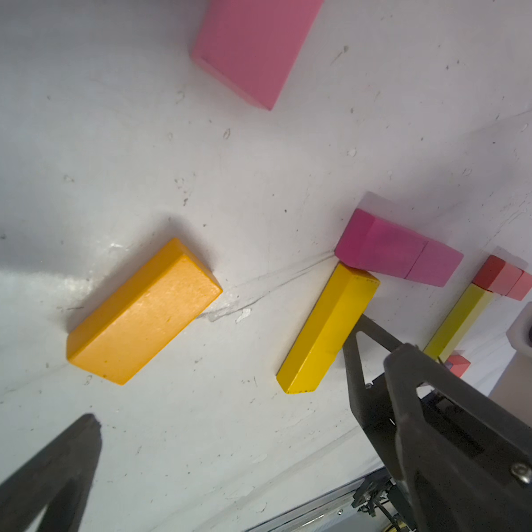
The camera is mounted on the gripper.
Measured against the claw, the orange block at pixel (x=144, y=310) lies left.
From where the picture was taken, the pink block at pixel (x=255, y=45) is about nine centimetres away.
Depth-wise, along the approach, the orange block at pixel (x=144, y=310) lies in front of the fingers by four centimetres.
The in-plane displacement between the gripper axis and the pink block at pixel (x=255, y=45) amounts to zero centimetres to the right and ten centimetres up.
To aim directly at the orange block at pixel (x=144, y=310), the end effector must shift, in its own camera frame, up.
